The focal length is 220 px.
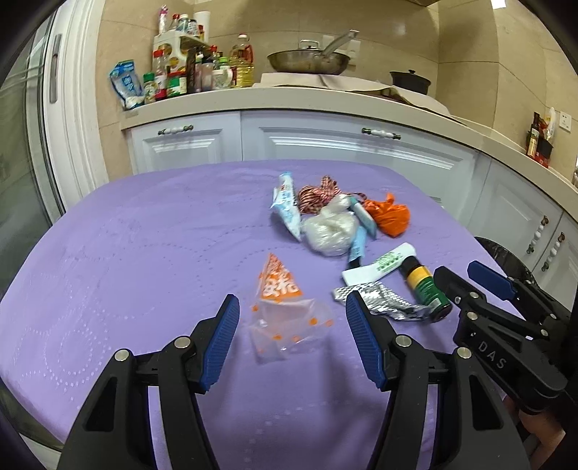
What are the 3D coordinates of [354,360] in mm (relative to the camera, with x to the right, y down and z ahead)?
(44, 82, 136)

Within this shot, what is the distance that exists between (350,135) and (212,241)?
50.8cm

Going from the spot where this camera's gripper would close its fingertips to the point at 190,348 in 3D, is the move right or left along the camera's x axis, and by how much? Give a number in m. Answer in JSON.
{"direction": "left", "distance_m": 0.038}

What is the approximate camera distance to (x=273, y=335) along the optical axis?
0.14 meters

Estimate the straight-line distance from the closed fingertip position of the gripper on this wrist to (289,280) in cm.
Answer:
2.5

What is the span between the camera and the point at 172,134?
541mm

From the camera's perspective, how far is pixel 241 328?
0.15 meters

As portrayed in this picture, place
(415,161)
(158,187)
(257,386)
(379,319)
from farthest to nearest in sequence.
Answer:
(415,161)
(158,187)
(257,386)
(379,319)

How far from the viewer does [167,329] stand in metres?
0.14

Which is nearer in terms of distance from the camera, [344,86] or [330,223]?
[330,223]

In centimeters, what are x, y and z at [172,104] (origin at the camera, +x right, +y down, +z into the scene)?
(-34.6, -39.9, 47.6)

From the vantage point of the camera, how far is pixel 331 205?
0.23 m

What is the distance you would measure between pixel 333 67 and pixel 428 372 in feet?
2.81

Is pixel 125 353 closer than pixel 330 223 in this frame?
Yes

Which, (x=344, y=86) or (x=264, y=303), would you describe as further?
(x=344, y=86)

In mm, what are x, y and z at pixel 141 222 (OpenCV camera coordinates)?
(-215, -30, 263)

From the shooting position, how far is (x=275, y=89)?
468mm

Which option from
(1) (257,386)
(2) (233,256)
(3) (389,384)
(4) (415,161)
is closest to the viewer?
(3) (389,384)

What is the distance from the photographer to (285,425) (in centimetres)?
9.8

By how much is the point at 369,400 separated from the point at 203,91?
2.638ft

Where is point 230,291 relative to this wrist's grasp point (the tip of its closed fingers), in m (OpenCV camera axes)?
(-0.052, 0.007, 0.051)

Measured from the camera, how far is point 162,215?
0.28 meters

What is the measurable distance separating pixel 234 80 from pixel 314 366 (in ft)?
3.08

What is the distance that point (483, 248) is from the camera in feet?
0.81

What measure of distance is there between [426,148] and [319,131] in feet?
1.12

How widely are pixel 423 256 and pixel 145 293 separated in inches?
11.72

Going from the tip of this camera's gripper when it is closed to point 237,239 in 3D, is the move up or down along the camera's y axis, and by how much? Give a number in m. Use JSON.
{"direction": "up", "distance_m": 0.039}
